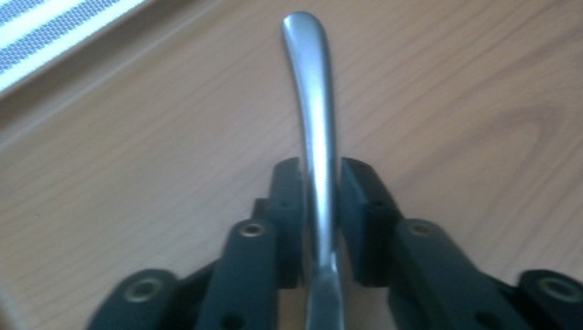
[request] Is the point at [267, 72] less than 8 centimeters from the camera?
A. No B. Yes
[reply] A
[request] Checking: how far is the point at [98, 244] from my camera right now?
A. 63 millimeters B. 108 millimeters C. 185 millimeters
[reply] B
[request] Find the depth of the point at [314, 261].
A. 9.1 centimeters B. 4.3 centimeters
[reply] A
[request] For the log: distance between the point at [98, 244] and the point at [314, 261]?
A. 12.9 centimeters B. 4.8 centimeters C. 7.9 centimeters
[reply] C
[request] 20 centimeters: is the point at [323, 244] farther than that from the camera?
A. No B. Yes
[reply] A
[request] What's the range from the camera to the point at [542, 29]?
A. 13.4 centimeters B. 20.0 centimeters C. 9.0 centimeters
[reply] A
